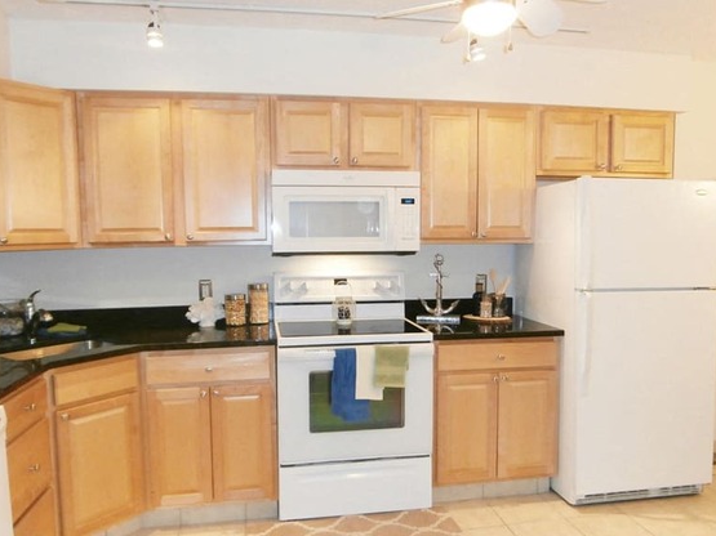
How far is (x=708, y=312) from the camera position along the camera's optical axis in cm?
270

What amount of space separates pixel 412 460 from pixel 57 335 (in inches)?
76.5

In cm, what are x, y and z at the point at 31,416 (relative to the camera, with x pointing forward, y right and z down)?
(195, -127, 58)

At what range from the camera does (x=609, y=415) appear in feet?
8.74

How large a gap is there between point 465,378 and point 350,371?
0.66 m

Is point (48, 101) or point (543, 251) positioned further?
point (543, 251)

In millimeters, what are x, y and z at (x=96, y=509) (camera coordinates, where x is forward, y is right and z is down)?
(2273, -1192, 1101)

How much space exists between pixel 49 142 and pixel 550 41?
272cm

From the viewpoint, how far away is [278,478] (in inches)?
101

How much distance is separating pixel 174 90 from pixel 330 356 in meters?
1.58

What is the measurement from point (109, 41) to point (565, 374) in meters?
2.97

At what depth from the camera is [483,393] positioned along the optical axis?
272 centimetres

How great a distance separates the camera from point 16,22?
2.49m

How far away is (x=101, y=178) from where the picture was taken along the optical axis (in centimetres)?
258

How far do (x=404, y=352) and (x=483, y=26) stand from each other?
1564 millimetres

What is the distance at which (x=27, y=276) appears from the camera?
2.83 meters

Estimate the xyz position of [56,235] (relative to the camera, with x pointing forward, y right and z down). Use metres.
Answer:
(2.51, -1.52, -0.16)

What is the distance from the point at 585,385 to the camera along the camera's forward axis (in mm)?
2633

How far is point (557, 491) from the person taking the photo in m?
2.85
